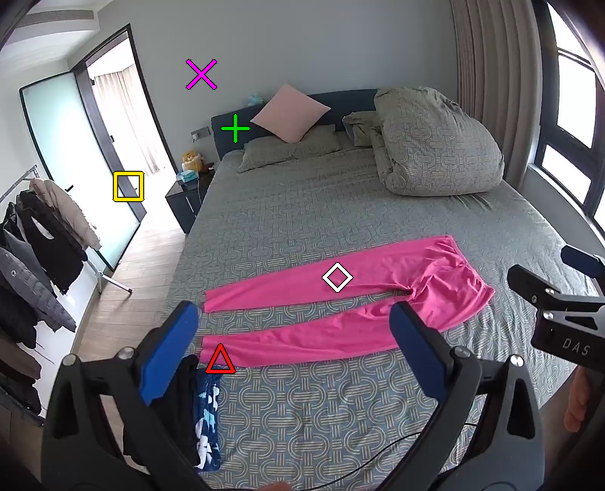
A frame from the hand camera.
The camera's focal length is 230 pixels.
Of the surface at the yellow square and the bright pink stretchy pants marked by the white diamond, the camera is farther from the surface at the yellow square.
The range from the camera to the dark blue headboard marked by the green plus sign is 1.74 meters.
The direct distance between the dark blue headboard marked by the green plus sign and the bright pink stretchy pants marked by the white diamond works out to 1.61 meters.
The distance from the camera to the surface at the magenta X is 1.57 meters.
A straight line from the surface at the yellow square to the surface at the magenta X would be 1.70 meters long.
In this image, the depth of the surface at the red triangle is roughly 0.52 meters.
